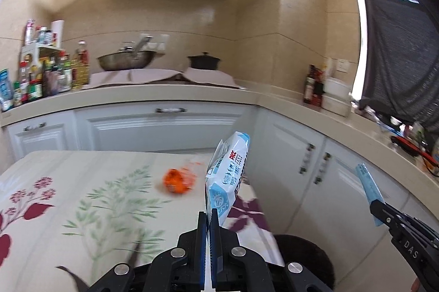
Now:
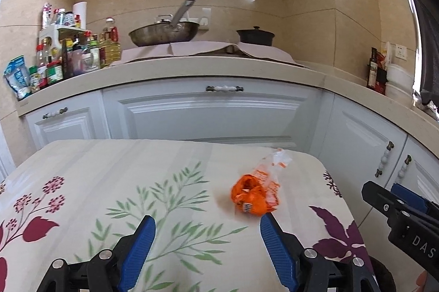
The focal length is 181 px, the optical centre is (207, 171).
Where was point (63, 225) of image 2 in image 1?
[58, 205]
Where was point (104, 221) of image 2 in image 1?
[86, 200]
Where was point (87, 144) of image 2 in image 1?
[65, 154]
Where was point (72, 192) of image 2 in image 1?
[61, 186]
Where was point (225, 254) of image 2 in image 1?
[158, 213]
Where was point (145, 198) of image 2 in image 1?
[111, 187]
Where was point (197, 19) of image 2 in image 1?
[156, 44]
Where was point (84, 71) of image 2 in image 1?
[59, 91]
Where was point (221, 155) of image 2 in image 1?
[162, 161]
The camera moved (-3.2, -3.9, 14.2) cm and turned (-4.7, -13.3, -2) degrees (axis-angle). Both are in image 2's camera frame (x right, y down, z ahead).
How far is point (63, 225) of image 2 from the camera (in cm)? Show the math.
In image 1: (58, 205)
Lens distortion: too large to triangulate
Depth ≈ 18.0 cm
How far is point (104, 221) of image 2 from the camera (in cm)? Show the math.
In image 1: (86, 200)
Lens distortion: too large to triangulate
Depth ≈ 19.5 cm
